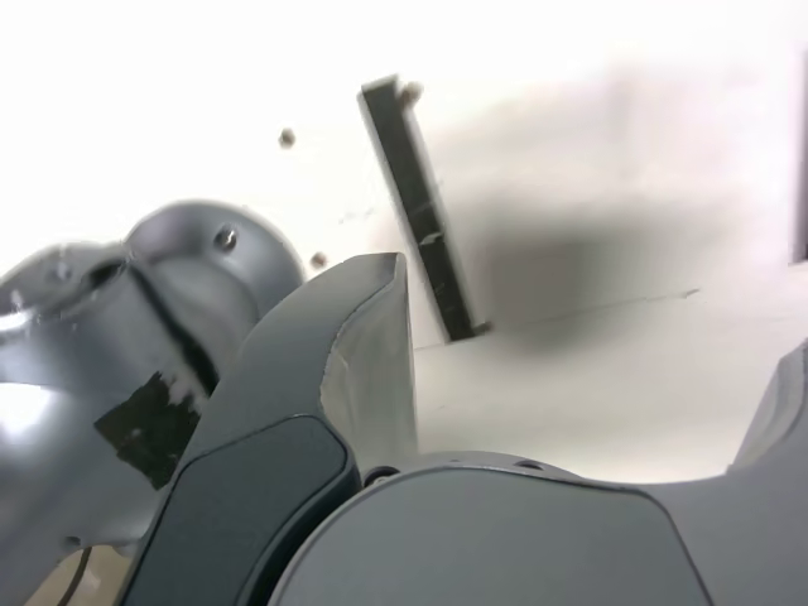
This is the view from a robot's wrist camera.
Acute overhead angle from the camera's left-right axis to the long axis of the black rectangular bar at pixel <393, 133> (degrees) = 72
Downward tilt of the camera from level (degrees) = 59
